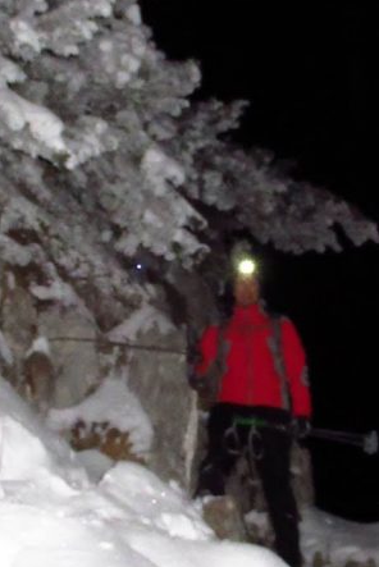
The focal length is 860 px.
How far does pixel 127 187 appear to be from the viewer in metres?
8.78

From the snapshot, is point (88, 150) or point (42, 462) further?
point (88, 150)

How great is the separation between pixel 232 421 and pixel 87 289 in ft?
9.41

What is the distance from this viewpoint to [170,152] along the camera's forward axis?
10700 mm

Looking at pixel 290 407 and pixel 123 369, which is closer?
pixel 290 407

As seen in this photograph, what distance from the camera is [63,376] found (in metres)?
9.66

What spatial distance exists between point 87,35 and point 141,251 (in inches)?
174

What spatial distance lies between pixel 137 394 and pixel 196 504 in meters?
2.22

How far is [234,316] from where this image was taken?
8643mm

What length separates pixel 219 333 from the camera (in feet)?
28.2

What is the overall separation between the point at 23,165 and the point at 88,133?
37.2 inches

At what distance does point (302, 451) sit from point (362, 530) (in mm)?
1373

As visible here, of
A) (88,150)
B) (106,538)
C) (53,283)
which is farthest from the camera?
(53,283)

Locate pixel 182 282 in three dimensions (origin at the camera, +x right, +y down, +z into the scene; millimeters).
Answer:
(-104, -13, 12371)

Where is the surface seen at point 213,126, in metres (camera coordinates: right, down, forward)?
(0.30, -1.98, 10.83)

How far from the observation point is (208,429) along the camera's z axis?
29.8 ft

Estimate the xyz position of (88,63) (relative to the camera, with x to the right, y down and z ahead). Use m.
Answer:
(-0.97, -2.12, 8.31)

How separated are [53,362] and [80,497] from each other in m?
4.10

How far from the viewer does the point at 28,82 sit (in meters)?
8.10

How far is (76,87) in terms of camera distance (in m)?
8.18

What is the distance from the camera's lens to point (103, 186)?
29.5 feet

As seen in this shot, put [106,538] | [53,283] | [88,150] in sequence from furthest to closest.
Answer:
1. [53,283]
2. [88,150]
3. [106,538]

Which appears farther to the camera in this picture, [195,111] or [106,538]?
[195,111]
